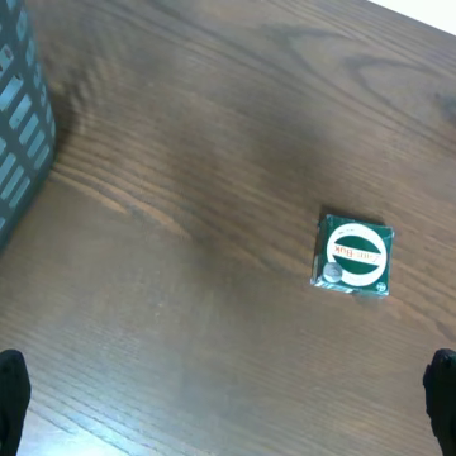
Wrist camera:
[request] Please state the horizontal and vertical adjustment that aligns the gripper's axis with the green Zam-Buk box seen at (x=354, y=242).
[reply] 116 mm to the right, then 100 mm down
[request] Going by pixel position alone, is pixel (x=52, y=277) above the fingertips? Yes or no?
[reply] Yes
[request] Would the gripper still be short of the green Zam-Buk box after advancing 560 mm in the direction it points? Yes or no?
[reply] No
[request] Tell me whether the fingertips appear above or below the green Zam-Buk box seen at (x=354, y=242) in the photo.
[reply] Below
